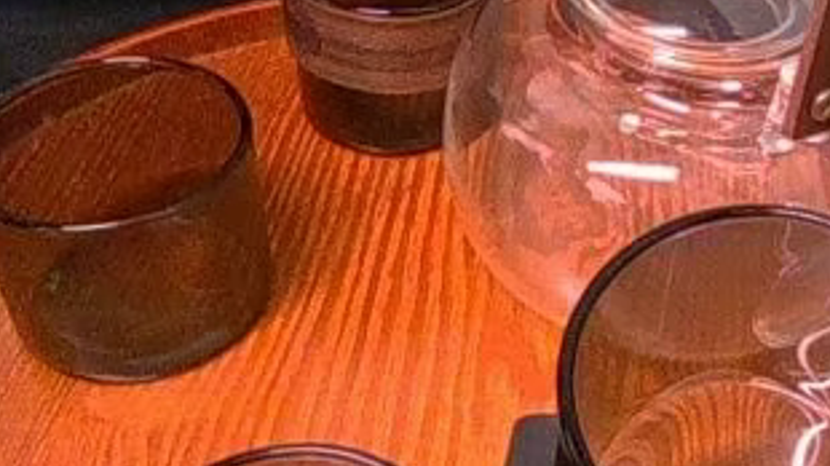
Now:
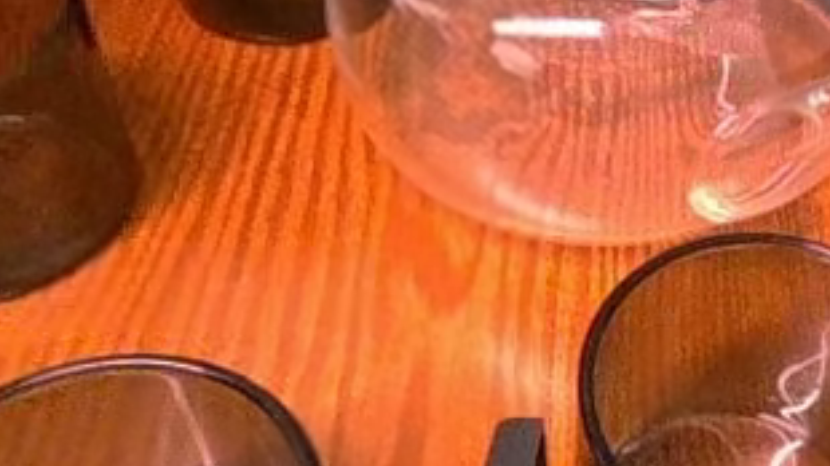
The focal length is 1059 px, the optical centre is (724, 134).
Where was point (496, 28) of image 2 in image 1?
[590, 166]
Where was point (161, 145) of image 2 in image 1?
[290, 244]
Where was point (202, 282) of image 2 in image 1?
[325, 370]
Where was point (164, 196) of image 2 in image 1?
[293, 291]
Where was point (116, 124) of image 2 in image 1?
[263, 229]
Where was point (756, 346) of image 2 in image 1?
hidden
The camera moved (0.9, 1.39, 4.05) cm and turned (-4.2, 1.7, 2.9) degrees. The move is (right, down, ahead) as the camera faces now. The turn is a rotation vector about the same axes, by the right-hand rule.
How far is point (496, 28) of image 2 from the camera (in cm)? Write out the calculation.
In image 1: (590, 166)
Lens distortion: small
Without the rotation = (590, 166) rotated by (4.2, -1.7, -2.9) degrees = (558, 96)
Parallax in y = 96 - 28 = 68 px
Pixels from centre = 96 - 134 = -38 px
Depth = (focal length × move down - pixels from centre × move ahead) / parallax = (1059 × 1.39 - (-38) × 4.05) / 68 = (1472.01 - (-153.9)) / 68 = 1625.91 / 68 = 23.9 cm
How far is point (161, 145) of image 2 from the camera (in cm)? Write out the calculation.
In image 1: (290, 244)
Lens distortion: small
Without the rotation = (290, 244) rotated by (4.2, -1.7, -2.9) degrees = (260, 190)
Parallax in x = 260 - 161 = 99 px
Pixels from centre = 260 - 724 = -464 px
Depth = (focal length × move right - pixels from centre × move ahead) / parallax = (1059 × 0.9 - (-464) × 4.05) / 99 = (953.1 - (-1879.2)) / 99 = 2832.3 / 99 = 28.6 cm
